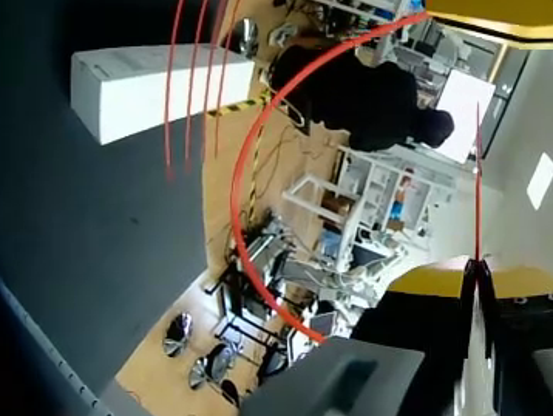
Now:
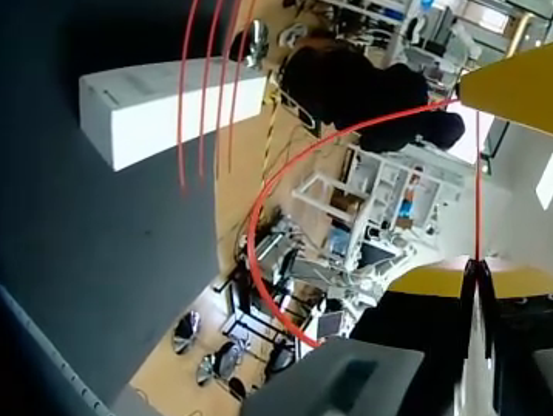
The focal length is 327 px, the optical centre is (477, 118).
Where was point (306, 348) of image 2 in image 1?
[300, 349]
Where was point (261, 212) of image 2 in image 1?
[252, 213]
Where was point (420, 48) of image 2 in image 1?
[410, 48]
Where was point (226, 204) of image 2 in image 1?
[215, 204]
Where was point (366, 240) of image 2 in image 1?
[357, 242]
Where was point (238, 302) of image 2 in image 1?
[230, 304]
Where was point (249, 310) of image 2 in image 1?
[241, 312]
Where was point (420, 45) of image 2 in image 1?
[410, 45]
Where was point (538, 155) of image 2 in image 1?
[528, 155]
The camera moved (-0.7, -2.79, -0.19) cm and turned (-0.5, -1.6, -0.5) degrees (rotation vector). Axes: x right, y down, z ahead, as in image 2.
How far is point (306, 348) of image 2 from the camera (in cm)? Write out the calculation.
Same point in image 1: (300, 349)
Lens distortion: too large to triangulate
Estimated depth ≈ 169.8 cm
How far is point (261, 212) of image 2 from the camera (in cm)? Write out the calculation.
Same point in image 1: (252, 213)
Lens distortion: too large to triangulate
Estimated depth ≈ 217.4 cm
